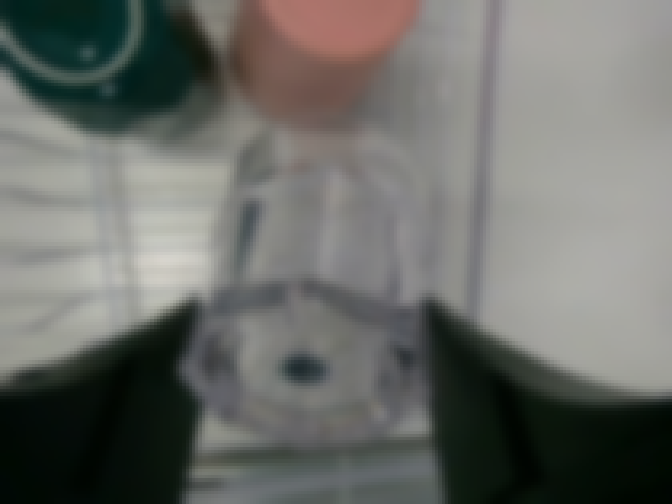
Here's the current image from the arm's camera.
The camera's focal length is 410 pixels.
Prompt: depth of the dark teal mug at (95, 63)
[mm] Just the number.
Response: 141

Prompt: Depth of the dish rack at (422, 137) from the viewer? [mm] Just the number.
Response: 305

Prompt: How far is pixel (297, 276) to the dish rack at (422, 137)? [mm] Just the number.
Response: 241

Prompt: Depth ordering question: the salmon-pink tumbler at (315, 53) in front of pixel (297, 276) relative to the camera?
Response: nope

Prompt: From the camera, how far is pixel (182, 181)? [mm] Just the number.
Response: 283

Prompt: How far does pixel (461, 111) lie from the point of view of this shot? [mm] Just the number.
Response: 305

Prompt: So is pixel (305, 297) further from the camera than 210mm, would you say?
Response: nope

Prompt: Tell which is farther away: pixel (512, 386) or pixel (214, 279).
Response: pixel (214, 279)

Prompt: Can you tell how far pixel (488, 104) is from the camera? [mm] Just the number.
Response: 307

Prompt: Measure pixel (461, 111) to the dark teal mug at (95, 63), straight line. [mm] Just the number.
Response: 245

